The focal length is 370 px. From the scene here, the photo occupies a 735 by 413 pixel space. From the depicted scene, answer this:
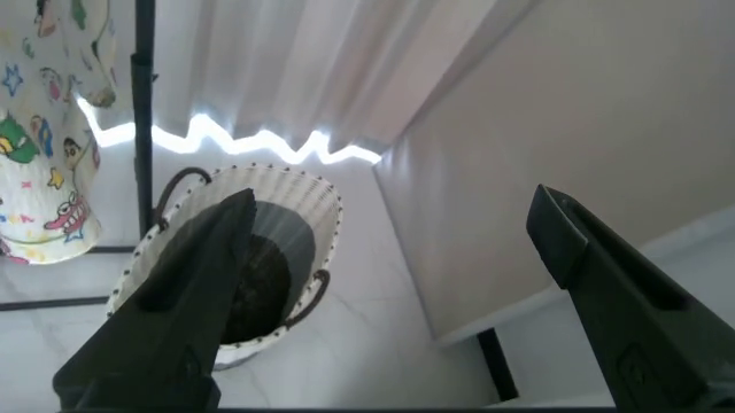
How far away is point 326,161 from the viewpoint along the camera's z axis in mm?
1528

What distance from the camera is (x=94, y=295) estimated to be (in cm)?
96.0

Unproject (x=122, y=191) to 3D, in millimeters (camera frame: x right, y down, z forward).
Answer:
(-736, -40, 1120)

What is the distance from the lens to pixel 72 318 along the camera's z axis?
91.5cm

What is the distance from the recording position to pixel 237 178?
2.495 feet

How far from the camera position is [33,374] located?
0.83m

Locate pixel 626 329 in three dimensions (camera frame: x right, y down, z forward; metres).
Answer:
(0.091, 0.044, 0.128)

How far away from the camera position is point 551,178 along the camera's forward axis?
3.156ft

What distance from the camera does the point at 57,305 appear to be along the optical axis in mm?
912

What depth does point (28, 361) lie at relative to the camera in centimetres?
83.5

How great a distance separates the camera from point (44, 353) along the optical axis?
85.5cm
